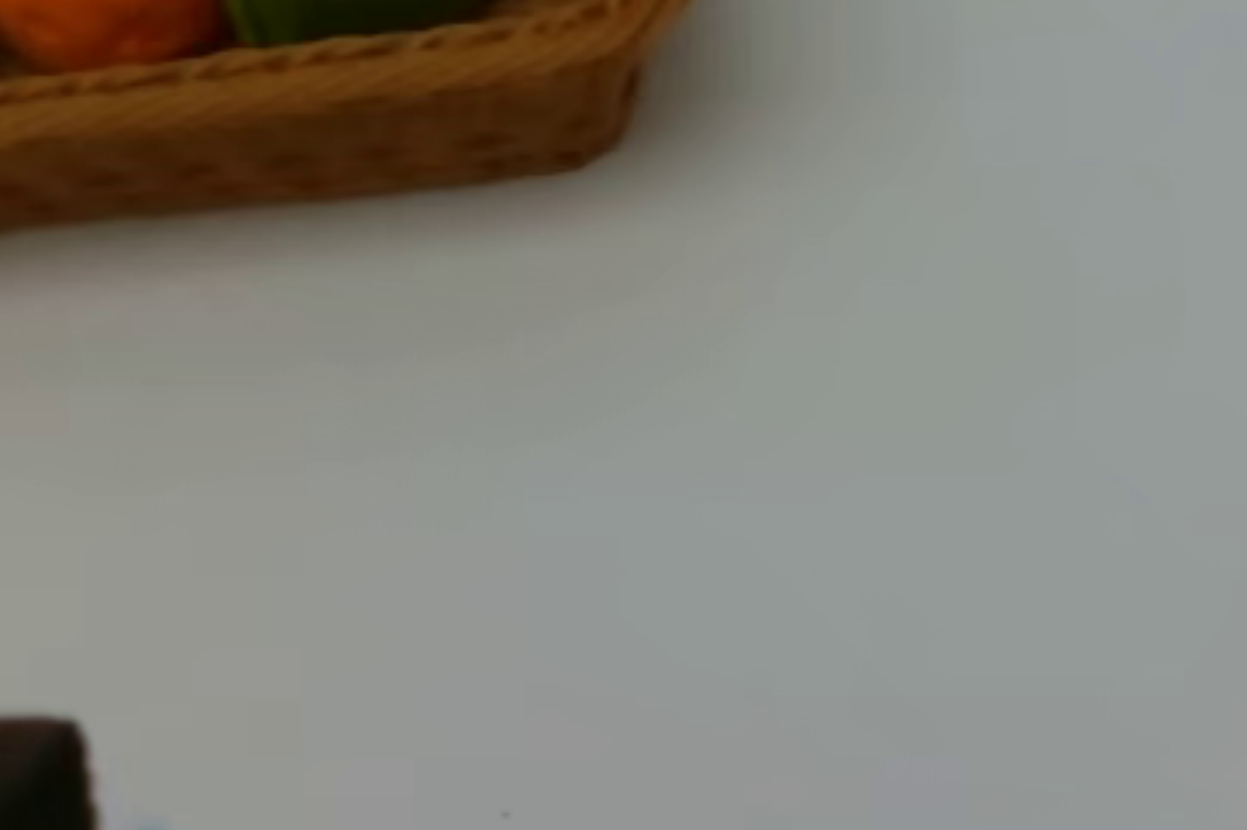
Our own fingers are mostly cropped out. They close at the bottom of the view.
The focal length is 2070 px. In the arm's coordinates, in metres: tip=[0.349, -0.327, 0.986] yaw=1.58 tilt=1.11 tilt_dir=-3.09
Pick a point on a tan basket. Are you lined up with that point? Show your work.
Tan basket: at (160, 146)
Where the gripper would land if lowered vertically: below the image
Offset right in the image ~ -0.164 m
Offset up in the image ~ 0.303 m
Image right, in the arm's axes = (cos(yaw), sin(yaw)) = (cos(1.58), sin(1.58)) = (-0.009, 1.000)
Image up, in the arm's axes = (-sin(yaw), cos(yaw)) = (-1.000, -0.009)
Move = offset right * image right + offset up * image up = -0.164 * (-0.009, 1.000) + 0.303 * (-1.000, -0.009) = (-0.302, -0.167) m
Target = tip + move = (0.349, -0.327) + (-0.302, -0.167) = (0.047, -0.494) m
Length of the move = sqrt((-0.302)**2 + (-0.167)**2) = 0.345 m
Lined up (within 0.02 m)? 0.345 >= 0.02, so no
